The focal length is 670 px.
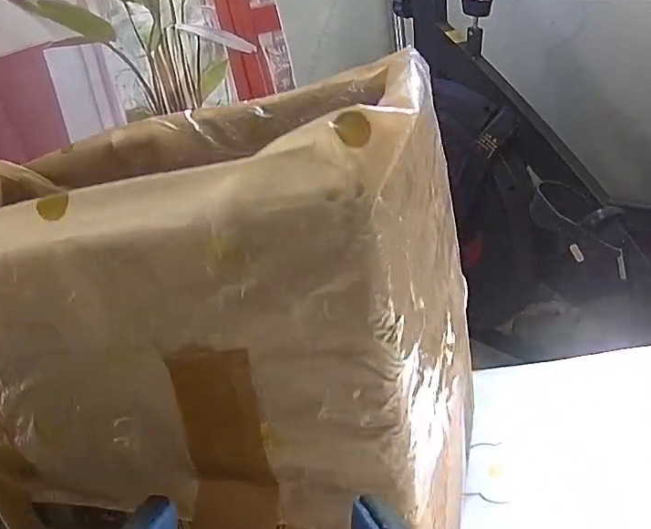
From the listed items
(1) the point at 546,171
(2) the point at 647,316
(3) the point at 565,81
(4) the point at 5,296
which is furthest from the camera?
(3) the point at 565,81

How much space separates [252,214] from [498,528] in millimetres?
238

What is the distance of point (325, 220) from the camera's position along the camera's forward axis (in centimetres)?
17.4

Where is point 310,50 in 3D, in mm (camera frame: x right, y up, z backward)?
(-26, 470, -1445)

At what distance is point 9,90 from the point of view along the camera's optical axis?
0.842 metres

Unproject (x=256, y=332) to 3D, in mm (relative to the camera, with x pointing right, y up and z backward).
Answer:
(-19, -19, -192)

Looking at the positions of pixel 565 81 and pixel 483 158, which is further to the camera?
pixel 565 81

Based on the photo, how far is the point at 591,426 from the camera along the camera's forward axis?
0.390 meters

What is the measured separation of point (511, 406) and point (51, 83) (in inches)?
29.73

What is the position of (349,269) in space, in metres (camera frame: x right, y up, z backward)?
(0.006, -0.001, -0.179)

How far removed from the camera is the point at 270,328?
0.625 feet

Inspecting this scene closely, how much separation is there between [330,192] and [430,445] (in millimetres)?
105

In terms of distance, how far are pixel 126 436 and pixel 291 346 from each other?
7.4 centimetres

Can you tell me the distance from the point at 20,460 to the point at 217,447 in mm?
91

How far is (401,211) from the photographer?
0.634 ft

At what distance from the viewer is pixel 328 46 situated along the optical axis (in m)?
1.471

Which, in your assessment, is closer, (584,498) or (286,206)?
(286,206)

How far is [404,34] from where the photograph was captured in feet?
4.960

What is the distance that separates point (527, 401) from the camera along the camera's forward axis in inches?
16.99

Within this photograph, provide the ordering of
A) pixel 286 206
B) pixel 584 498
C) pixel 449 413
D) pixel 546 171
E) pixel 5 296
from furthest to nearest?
pixel 546 171 > pixel 584 498 > pixel 449 413 > pixel 5 296 > pixel 286 206

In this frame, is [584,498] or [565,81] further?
[565,81]

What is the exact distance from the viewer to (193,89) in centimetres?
100.2

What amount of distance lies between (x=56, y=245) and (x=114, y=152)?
22.8cm
